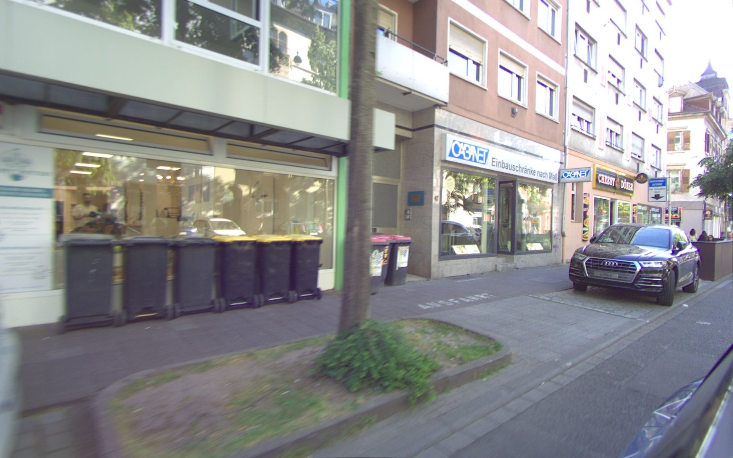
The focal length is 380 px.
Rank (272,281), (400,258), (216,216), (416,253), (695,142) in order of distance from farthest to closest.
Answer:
1. (695,142)
2. (216,216)
3. (416,253)
4. (400,258)
5. (272,281)

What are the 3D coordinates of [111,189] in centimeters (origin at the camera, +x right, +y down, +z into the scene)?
(-1236, -169, 1875)

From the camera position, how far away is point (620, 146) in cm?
1865

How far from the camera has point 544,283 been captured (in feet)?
30.6

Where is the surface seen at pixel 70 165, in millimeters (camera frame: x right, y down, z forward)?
(-8706, -1718, 11351)

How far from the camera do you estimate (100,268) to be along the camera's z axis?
14.7ft

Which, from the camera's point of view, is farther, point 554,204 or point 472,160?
point 554,204

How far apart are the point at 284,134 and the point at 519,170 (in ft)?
26.9

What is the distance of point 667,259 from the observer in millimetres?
7546

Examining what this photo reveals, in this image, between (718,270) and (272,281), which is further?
(718,270)

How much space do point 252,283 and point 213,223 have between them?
19.7 feet

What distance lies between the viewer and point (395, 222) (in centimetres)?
1025

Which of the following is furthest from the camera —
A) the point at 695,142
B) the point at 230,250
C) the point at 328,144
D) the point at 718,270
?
the point at 695,142

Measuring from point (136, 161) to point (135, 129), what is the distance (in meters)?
0.46

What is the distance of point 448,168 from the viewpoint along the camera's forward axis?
32.4 ft

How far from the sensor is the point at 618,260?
25.7 ft

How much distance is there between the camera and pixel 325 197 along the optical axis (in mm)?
7857

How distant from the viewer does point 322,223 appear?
7901 mm

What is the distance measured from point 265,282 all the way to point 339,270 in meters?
1.93

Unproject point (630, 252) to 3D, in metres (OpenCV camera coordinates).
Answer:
(5.54, 0.55, 7.81)

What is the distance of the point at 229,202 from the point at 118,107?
6899mm

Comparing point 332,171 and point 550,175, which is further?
point 550,175

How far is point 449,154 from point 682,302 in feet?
19.1
